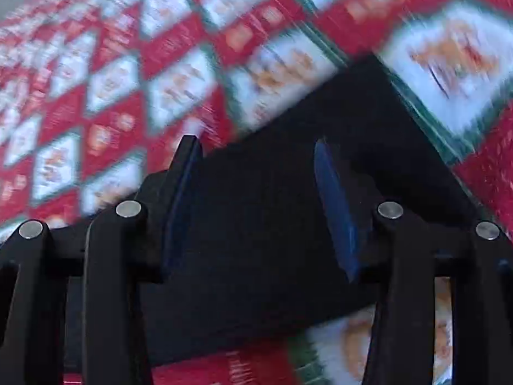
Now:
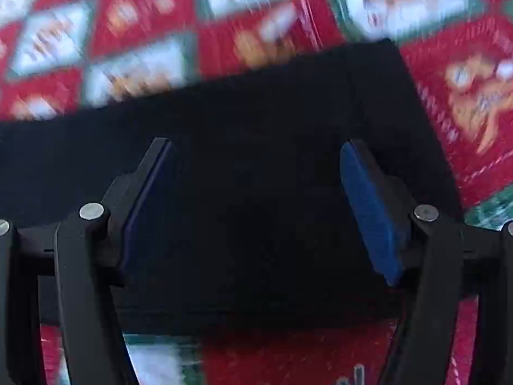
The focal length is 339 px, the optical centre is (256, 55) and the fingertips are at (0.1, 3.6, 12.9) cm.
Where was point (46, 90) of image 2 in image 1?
[58, 210]
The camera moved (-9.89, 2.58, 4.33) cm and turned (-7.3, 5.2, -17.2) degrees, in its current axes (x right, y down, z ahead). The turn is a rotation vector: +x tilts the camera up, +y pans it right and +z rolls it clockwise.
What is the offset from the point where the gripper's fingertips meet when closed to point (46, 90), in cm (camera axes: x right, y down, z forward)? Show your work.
Same point in image 1: (58, 210)
Lens distortion: too large to triangulate
Estimated depth ~ 23.5 cm
Right of the camera ~ -17.0 cm
Down from the camera ~ 2.9 cm
Offset = (right, down, depth) - fingertips = (-17.0, 2.9, 23.5) - (0.1, 3.6, 12.9) = (-17.1, -0.7, 10.6) cm
Between the fingers? no
